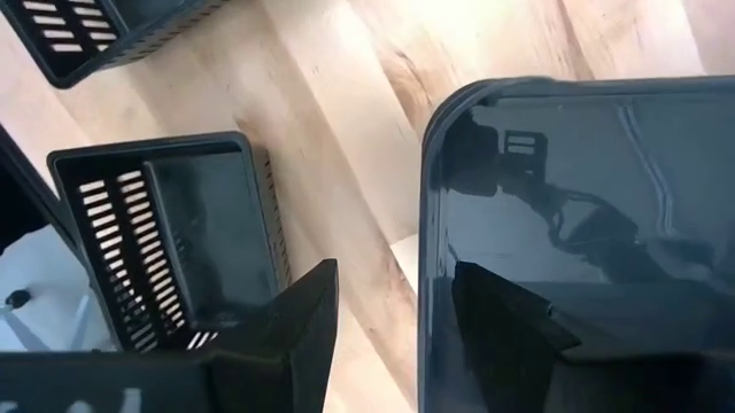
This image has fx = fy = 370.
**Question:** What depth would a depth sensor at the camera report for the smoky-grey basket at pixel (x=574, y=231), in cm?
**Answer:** 20

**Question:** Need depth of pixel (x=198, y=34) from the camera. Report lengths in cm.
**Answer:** 21

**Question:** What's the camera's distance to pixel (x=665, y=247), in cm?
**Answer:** 20

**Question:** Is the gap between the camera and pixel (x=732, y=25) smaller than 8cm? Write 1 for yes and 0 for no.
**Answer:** 0

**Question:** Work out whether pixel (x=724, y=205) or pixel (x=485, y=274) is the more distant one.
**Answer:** pixel (x=724, y=205)

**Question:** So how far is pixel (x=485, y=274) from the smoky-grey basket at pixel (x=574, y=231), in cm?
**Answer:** 14

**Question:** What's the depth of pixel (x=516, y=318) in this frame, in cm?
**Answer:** 7

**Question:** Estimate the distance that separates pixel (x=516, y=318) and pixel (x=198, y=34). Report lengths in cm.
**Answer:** 22

